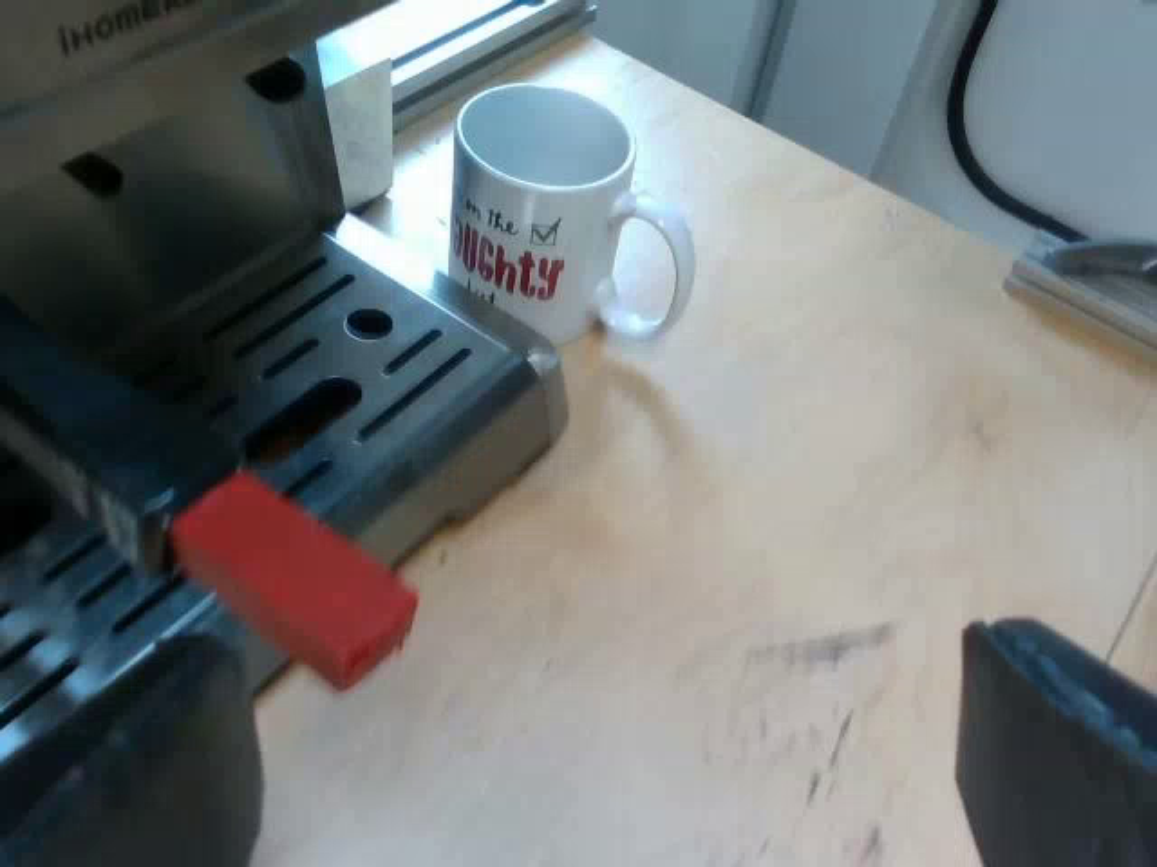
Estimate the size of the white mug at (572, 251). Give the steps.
True size ~ 11.4 cm
Edge pixels: (569, 341), (579, 95)
Size in pixels = sqrt((579 - 569)**2 + (341 - 95)**2) = 246 px
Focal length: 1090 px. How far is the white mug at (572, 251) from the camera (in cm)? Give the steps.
Distance from the camera = focal length * true size / size in pixels = 1090 * 11.4 / 246 = 50.5 cm
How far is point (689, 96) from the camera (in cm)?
69.3
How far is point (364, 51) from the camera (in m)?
0.524
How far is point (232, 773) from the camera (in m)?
0.110
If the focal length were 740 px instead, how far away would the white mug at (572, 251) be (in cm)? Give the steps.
Distance from the camera = focal length * true size / size in pixels = 740 * 11.4 / 246 = 34.3 cm
